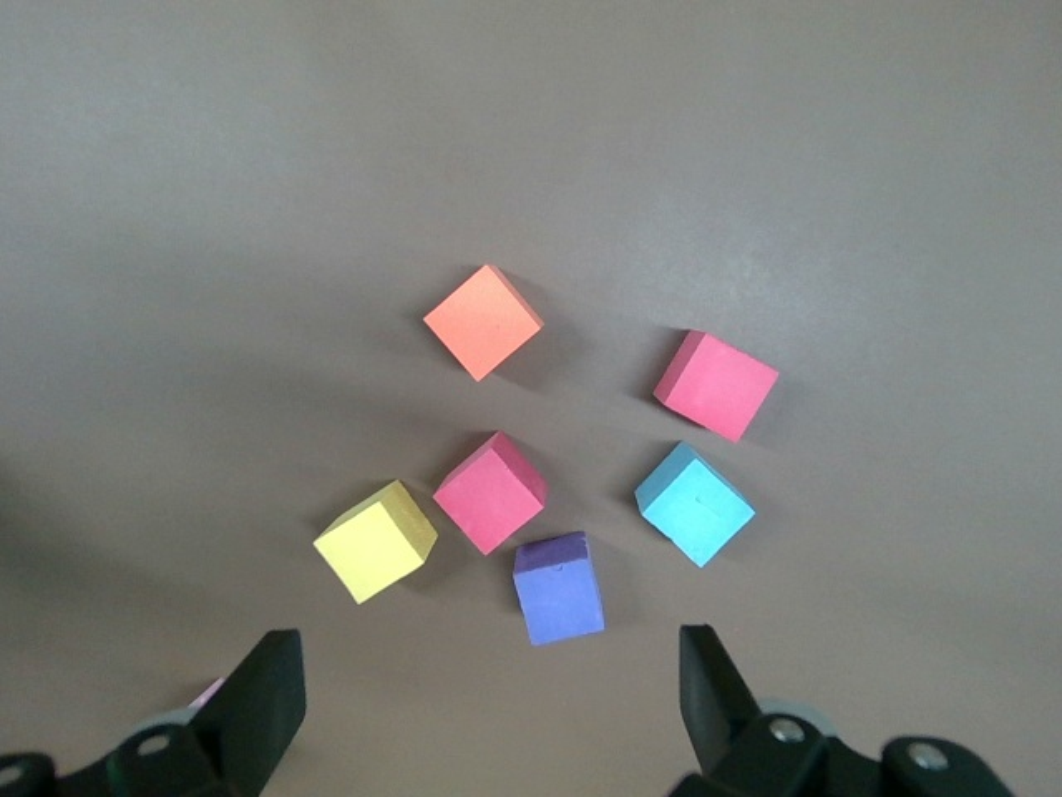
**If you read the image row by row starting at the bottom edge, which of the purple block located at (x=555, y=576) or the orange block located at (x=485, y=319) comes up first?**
The purple block.

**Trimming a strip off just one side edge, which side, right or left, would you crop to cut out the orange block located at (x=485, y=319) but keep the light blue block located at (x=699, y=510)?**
Left.

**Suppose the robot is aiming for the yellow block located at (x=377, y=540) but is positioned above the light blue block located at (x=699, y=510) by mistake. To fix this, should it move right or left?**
Left.

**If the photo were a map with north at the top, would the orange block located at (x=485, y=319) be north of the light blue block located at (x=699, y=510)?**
Yes.

